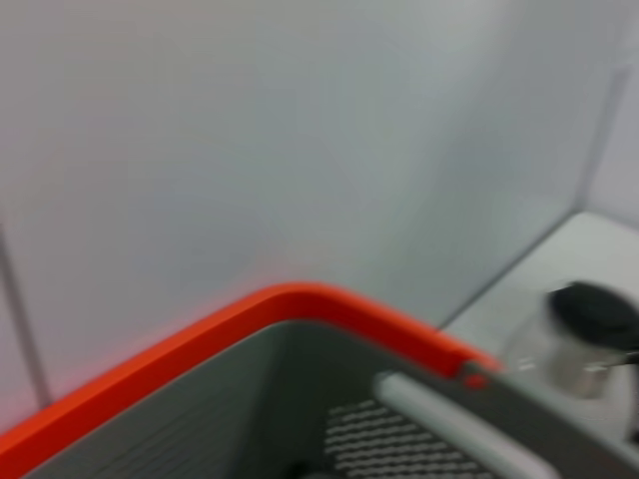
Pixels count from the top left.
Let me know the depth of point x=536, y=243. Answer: Somewhere near 30.5 inches.
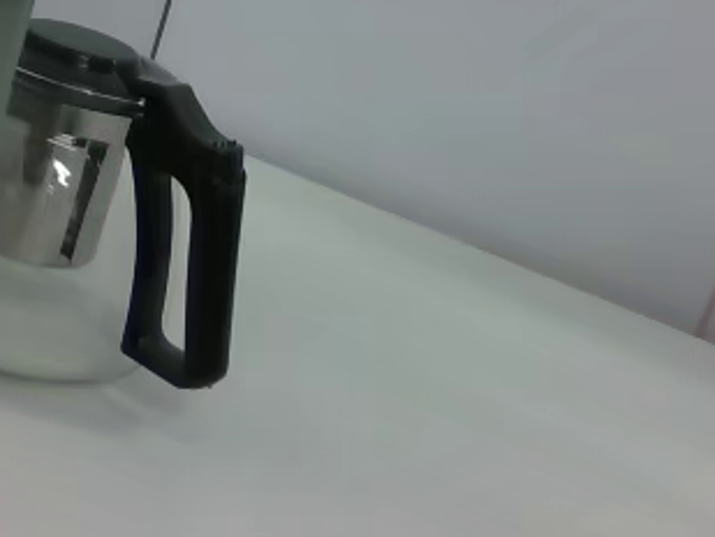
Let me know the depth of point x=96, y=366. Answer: Somewhere near 20.8 inches.
